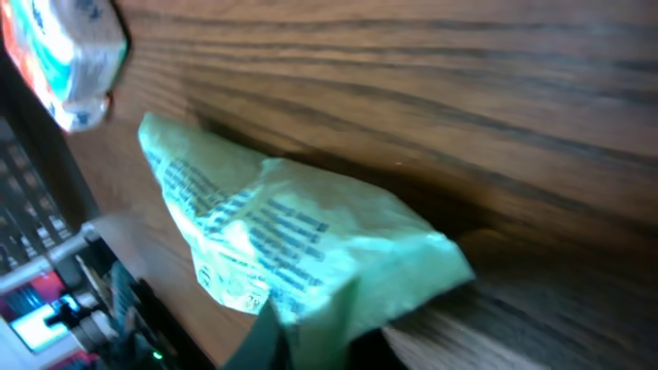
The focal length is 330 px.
Depth of the spot at pixel column 403, row 245 from the viewer, in centimeters? Roughly is fine. Answer in JSON.
Answer: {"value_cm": 6}
Depth of the spot at pixel column 154, row 180 from the viewer, in centimeters? Roughly is fine. Answer in JSON.
Answer: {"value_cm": 22}
Depth of the spot at pixel column 487, row 292 from the viewer, in centimeters? Roughly is fine. Answer in JSON.
Answer: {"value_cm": 7}
Depth of the spot at pixel column 424, row 288 from the viewer, in centimeters? Roughly is fine. Answer in JSON.
Answer: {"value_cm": 7}
Depth of the spot at pixel column 203, row 182 from the viewer, in centimeters? Roughly is fine. Answer in JSON.
Answer: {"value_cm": 10}
Depth of the spot at pixel column 75, row 312 from the viewer, in centimeters? Roughly is fine. Answer in JSON.
Answer: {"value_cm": 214}
please estimate depth for the spot at pixel column 25, row 255
Measure in centimeters. Roughly is fine. Answer in JSON.
Answer: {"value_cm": 46}
Taking depth into account, what's the distance between the spot at pixel column 424, row 288 and the spot at pixel column 203, row 182, in centimeters? Roughly is fine. Answer in JSON.
Answer: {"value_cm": 7}
